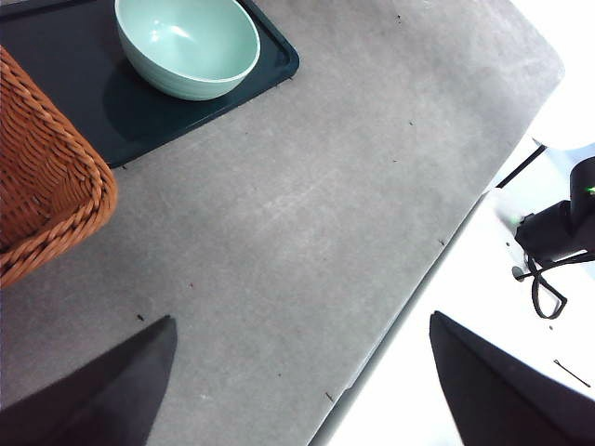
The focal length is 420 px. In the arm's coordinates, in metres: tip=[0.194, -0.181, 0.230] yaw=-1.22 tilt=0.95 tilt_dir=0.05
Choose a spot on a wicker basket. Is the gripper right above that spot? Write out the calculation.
Wicker basket: at (59, 190)
Spot straight below the gripper: (190, 411)
Offset right in the picture ≈ -0.110 m
Offset up in the picture ≈ 0.124 m
Picture right, in the arm's axes = (cos(yaw), sin(yaw)) = (cos(-1.22), sin(-1.22)) = (0.344, -0.939)
Picture up, in the arm's axes = (-sin(yaw), cos(yaw)) = (0.939, 0.344)
Move = offset right × picture right + offset up × picture up = -0.110 × (0.344, -0.939) + 0.124 × (0.939, 0.344) = (0.079, 0.146) m
New position = tip + move = (0.194, -0.181) + (0.079, 0.146) = (0.273, -0.035) m
Length of the move = √(0.079² + 0.146²) = 0.166 m
Lined up (within 0.02 m)? 0.166 ≥ 0.02, so no
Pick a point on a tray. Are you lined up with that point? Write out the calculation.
Tray: at (65, 42)
Spot straight below the gripper: (190, 411)
Offset right in the picture ≈ -0.147 m
Offset up in the picture ≈ 0.282 m
Picture right, in the arm's axes = (cos(yaw), sin(yaw)) = (cos(-1.22), sin(-1.22)) = (0.344, -0.939)
Picture up, in the arm's axes = (-sin(yaw), cos(yaw)) = (0.939, 0.344)
Move = offset right × picture right + offset up × picture up = -0.147 × (0.344, -0.939) + 0.282 × (0.939, 0.344) = (0.214, 0.235) m
New position = tip + move = (0.194, -0.181) + (0.214, 0.235) = (0.408, 0.054) m
Length of the move = √(0.214² + 0.235²) = 0.318 m
Lined up (within 0.02 m)? 0.318 ≥ 0.02, so no
